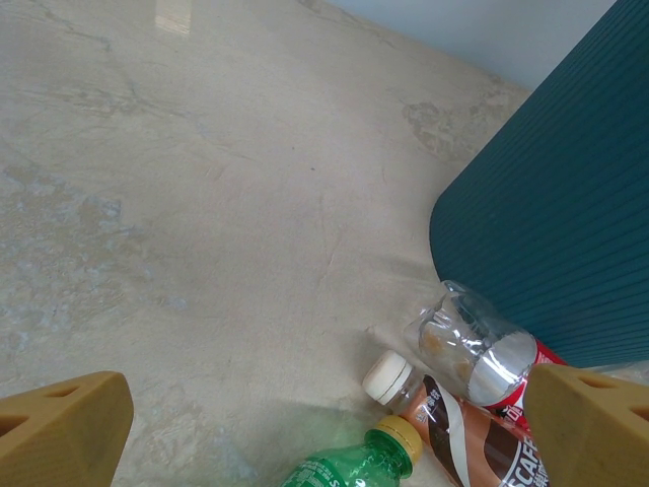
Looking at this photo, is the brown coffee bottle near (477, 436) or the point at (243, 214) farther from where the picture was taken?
That's the point at (243, 214).

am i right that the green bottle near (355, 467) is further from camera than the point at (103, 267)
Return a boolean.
false

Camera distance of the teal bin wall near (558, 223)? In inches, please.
I'd say 9.1in.

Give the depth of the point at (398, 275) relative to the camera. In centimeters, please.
Looks like 32.1cm.

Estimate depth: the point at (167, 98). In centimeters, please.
Roughly 32.0cm.

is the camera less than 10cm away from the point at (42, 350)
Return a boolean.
false

